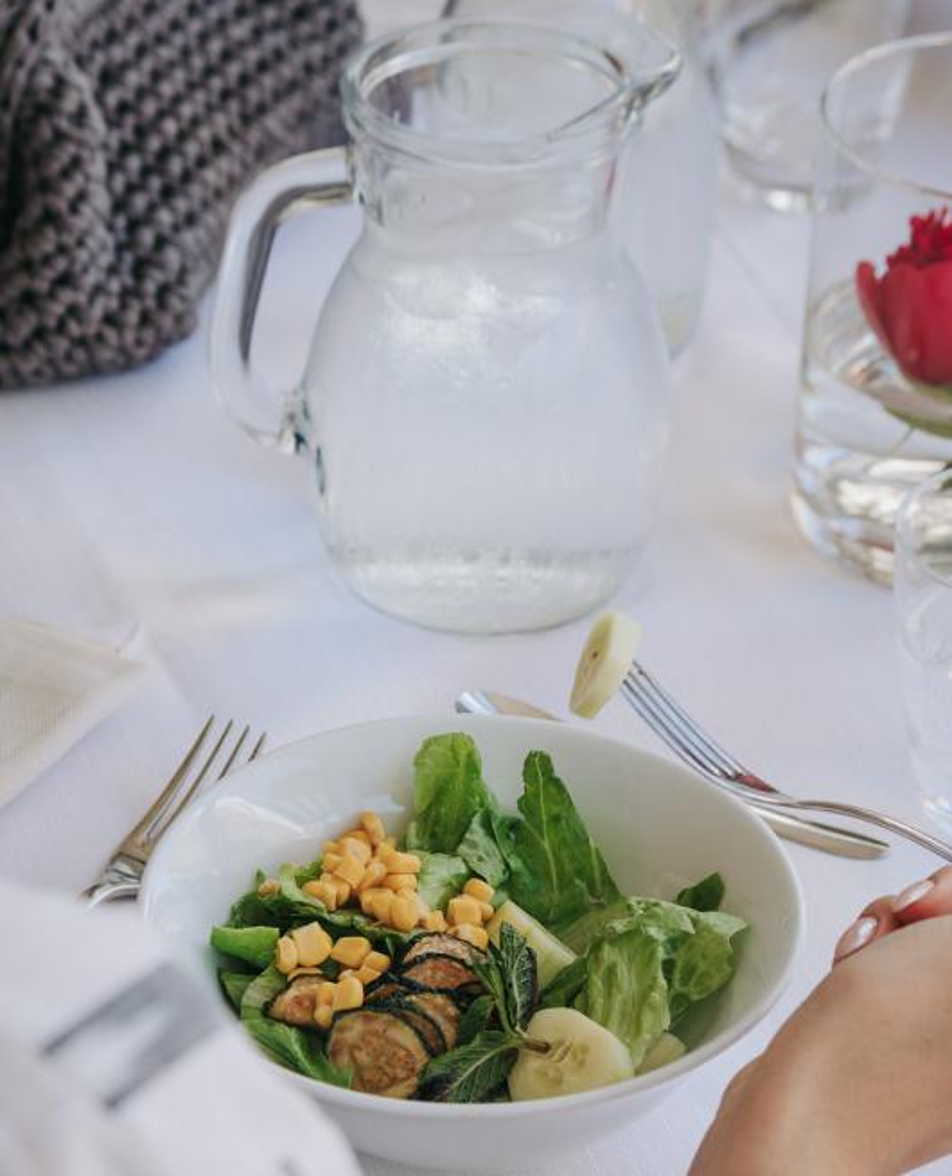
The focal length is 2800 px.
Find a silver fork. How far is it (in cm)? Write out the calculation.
Position in the image: (167, 810)
Opposite edges: (90, 905), (246, 726)
Size in the image = sqrt((246 - 90)^2 + (905 - 726)^2) = 237 px
Physical size ≈ 7.2 cm
Depth = focal length * physical size / size in the image = 2800 * 7.2 / 237 = 85.1 cm
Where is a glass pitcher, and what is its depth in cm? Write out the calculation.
Position in the image: (469, 329)
Opposite edges: (464, 22), (469, 631)
Size in the image = sqrt((469 - 464)^2 + (631 - 22)^2) = 609 px
Physical size ≈ 20.1 cm
Depth = focal length * physical size / size in the image = 2800 * 20.1 / 609 = 92.4 cm
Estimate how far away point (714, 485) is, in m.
1.06
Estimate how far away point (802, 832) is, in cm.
86.5
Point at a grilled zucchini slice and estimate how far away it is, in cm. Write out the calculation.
Position in the image: (378, 1053)
Opposite edges: (334, 1022), (419, 1079)
Size in the image = sqrt((419 - 334)^2 + (1079 - 1022)^2) = 102 px
Physical size ≈ 2.6 cm
Depth = focal length * physical size / size in the image = 2800 * 2.6 / 102 = 71.4 cm
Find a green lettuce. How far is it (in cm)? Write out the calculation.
Position in the image: (554, 851)
Opposite edges: (530, 753), (570, 945)
Size in the image = sqrt((570 - 530)^2 + (945 - 753)^2) = 196 px
Physical size ≈ 5.6 cm
Depth = focal length * physical size / size in the image = 2800 * 5.6 / 196 = 80.0 cm
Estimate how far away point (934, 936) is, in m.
0.72
